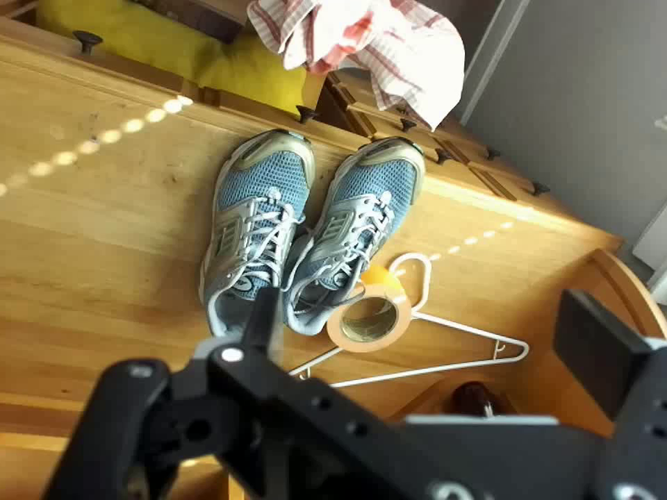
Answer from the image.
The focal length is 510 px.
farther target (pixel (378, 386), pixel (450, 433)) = pixel (378, 386)
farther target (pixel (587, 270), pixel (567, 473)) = pixel (587, 270)
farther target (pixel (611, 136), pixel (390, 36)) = pixel (611, 136)
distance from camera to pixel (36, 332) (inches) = 25.7
